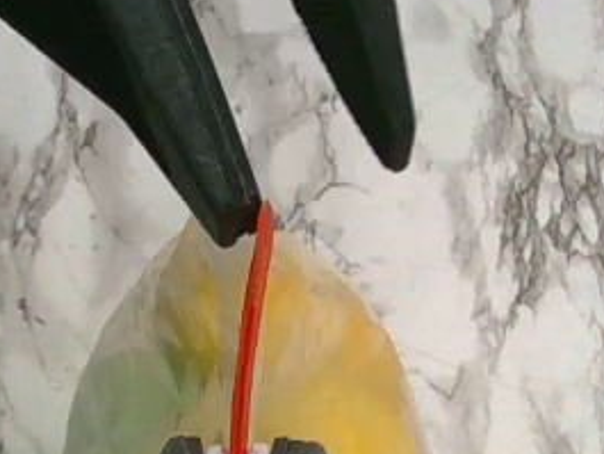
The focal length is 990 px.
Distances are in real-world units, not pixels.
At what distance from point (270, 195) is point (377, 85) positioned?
30.7 cm

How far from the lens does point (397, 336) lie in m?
0.423

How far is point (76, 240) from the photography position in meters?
0.412

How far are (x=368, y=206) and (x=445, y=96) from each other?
8.0 centimetres

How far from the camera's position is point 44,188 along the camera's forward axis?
0.421 m

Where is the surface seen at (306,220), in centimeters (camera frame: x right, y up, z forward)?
(0.2, 0.2, 44.2)

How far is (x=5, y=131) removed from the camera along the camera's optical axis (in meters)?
0.431

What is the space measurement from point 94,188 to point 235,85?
0.088 meters

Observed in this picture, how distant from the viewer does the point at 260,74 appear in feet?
1.566

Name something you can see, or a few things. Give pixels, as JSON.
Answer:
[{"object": "thin orange-red zipper", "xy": [256, 306]}]

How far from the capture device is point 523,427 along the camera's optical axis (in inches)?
16.32

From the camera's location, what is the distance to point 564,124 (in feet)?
1.656

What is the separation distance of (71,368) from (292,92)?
0.173 metres

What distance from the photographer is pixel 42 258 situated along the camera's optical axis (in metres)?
0.404

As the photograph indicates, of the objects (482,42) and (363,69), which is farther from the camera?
(482,42)

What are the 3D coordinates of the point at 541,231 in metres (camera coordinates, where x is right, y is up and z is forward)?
(0.112, -0.003, 0.468)
